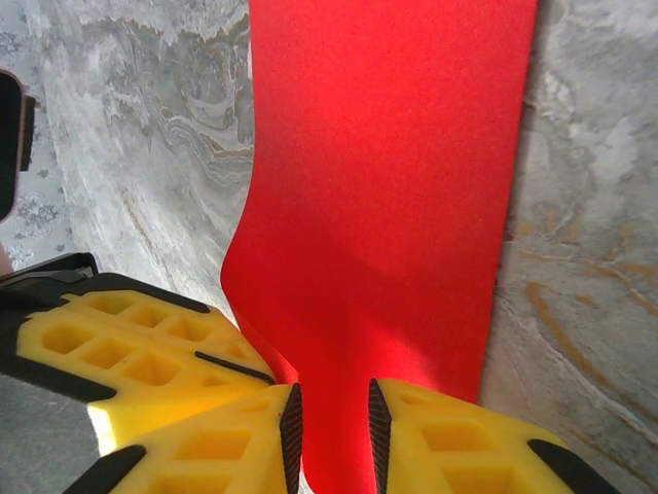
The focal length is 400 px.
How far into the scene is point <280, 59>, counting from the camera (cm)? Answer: about 12.1 centimeters
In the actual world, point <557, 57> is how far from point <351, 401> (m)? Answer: about 0.107 meters
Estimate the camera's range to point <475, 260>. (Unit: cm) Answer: about 8.5 centimeters
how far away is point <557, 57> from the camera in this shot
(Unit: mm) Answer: about 66 millimeters
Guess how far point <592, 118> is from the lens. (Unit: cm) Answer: about 6.4 centimeters
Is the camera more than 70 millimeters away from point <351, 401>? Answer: yes
